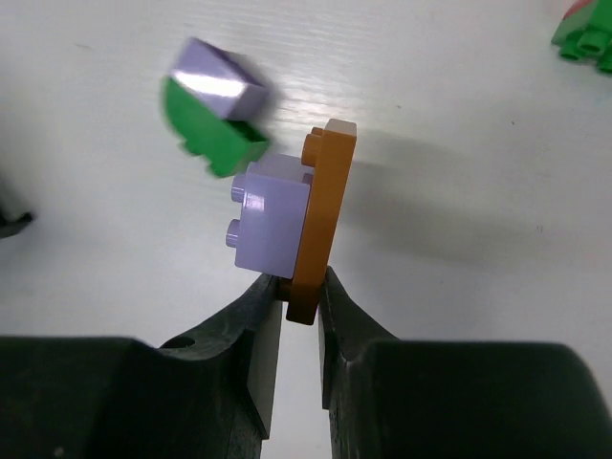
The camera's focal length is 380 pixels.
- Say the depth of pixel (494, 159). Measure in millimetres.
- About 174 mm from the camera.
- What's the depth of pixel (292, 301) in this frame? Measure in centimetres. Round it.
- Roughly 12 cm from the viewpoint.
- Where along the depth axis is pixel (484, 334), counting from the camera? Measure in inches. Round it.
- 8 in from the camera.
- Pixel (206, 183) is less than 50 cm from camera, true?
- yes
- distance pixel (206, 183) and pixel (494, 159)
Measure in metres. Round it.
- Approximately 0.15 m.
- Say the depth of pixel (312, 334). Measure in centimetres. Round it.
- 8 cm or so.
